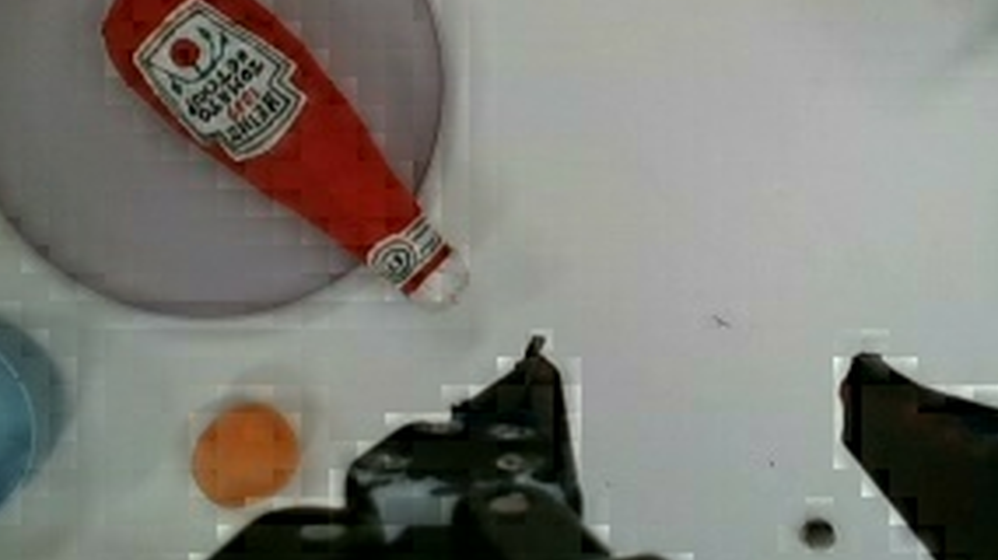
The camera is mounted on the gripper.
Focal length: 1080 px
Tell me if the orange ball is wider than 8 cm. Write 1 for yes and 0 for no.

0

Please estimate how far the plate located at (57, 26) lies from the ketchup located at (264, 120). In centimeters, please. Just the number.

12.8

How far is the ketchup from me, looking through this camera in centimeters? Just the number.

48.7

